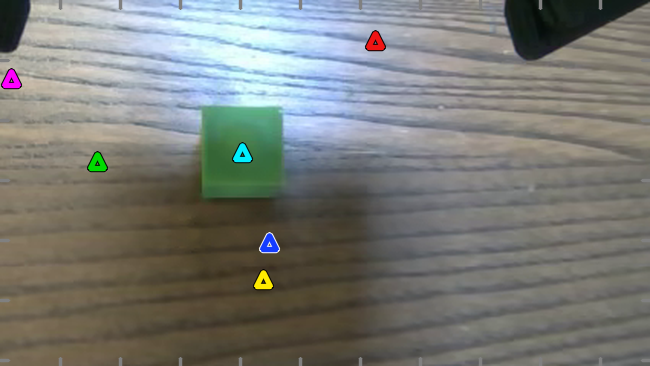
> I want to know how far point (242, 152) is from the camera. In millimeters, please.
approximately 158 millimeters
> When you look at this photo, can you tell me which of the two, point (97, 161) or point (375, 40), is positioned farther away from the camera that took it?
point (375, 40)
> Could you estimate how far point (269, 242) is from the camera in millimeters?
approximately 181 millimeters
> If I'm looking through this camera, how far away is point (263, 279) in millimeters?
approximately 179 millimeters
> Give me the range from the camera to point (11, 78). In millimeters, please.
approximately 168 millimeters
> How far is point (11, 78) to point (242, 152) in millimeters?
approximately 91 millimeters
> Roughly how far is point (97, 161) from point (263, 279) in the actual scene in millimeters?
approximately 73 millimeters
